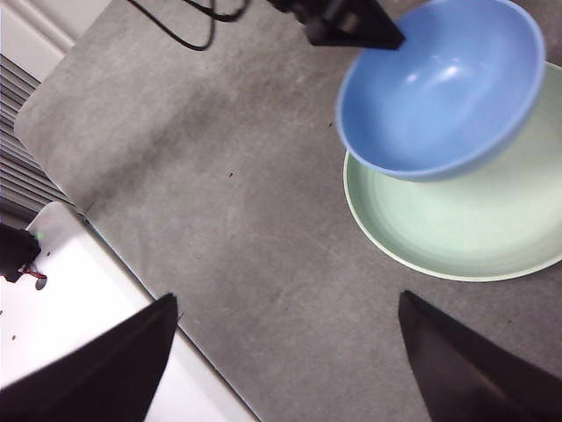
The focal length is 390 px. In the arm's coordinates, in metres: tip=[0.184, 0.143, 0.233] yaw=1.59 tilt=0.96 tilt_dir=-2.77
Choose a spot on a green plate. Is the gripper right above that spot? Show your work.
Green plate: pixel (486, 224)
Spot straight below the gripper: (411, 378)
Error right in the picture ≈ 0.073 m
Error up in the picture ≈ 0.108 m
Picture right, in the arm's axes = (cos(yaw), sin(yaw)) = (cos(1.59), sin(1.59)) = (-0.019, 1.000)
Picture up, in the arm's axes = (-sin(yaw), cos(yaw)) = (-1.000, -0.019)
Move = error right × picture right + error up × picture up = 0.073 × (-0.019, 1.000) + 0.108 × (-1.000, -0.019) = (-0.109, 0.071) m
Target = tip + move = (0.184, 0.143) + (-0.109, 0.071) = (0.075, 0.214) m
Length of the move = √((-0.109)² + 0.071²) = 0.130 m
Lined up (within 0.02 m)? 0.130 ≥ 0.02, so no
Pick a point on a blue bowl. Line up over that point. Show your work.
Blue bowl: pixel (428, 109)
Spot straight below the gripper: (411, 378)
Error right in the picture ≈ 0.050 m
Error up in the picture ≈ 0.190 m
Picture right, in the arm's axes = (cos(yaw), sin(yaw)) = (cos(1.59), sin(1.59)) = (-0.019, 1.000)
Picture up, in the arm's axes = (-sin(yaw), cos(yaw)) = (-1.000, -0.019)
Move = error right × picture right + error up × picture up = 0.050 × (-0.019, 1.000) + 0.190 × (-1.000, -0.019) = (-0.191, 0.046) m
Target = tip + move = (0.184, 0.143) + (-0.191, 0.046) = (-0.007, 0.189) m
Length of the move = √((-0.191)² + 0.046²) = 0.196 m
Lined up already (within 0.02 m)? 0.196 ≥ 0.02, so no
